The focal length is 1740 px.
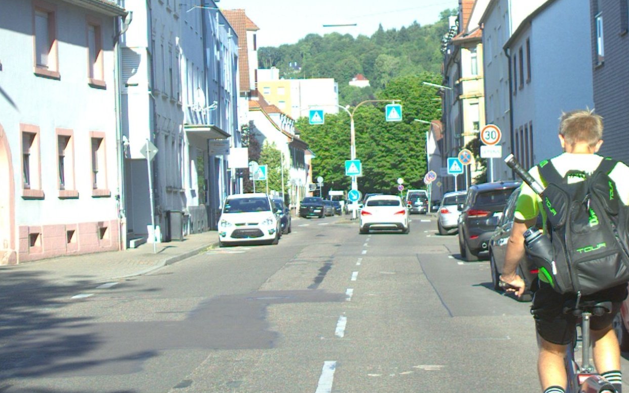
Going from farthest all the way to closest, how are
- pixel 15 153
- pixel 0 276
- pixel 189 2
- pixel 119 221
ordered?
pixel 189 2 > pixel 119 221 > pixel 15 153 > pixel 0 276

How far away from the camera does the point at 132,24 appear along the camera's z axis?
48815 millimetres

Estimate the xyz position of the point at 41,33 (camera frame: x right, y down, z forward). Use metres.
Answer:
(-6.58, -3.91, 41.67)

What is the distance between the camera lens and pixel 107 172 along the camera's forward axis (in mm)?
46411

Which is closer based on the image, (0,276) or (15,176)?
(0,276)

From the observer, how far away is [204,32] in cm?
6830

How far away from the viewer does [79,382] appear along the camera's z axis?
14565mm

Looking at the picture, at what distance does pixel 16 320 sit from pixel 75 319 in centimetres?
89

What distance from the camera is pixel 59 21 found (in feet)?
143

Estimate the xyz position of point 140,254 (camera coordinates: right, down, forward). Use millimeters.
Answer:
(-4332, 1440, 43098)

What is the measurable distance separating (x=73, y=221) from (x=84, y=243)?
876mm

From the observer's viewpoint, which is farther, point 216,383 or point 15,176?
point 15,176

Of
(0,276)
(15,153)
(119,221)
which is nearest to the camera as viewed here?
(0,276)

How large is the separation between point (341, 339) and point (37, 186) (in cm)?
2393

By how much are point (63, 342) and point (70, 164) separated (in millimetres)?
25028

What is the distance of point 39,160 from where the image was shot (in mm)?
41701

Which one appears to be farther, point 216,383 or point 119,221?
point 119,221

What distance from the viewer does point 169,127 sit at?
5252 centimetres

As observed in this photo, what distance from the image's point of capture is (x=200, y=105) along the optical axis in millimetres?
66022

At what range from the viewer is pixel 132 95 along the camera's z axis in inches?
1909

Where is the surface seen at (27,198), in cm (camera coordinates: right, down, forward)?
(-672, 4, 4048)

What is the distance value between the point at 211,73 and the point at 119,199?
24087 mm

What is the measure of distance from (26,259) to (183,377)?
2626cm
